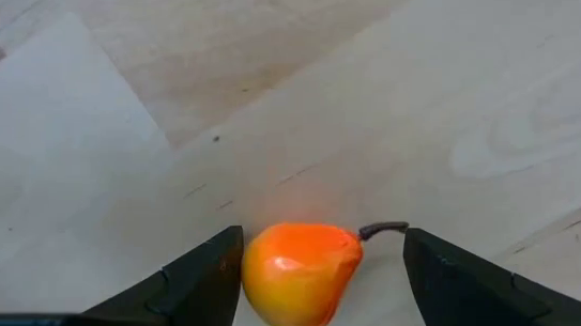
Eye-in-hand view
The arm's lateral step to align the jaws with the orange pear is 8 mm to the left.
